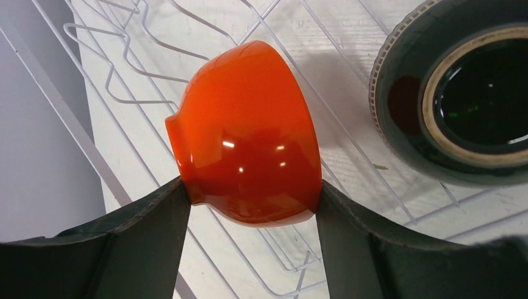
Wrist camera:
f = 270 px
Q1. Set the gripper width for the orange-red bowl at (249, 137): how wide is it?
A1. 6.4 cm

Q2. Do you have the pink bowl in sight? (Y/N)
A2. N

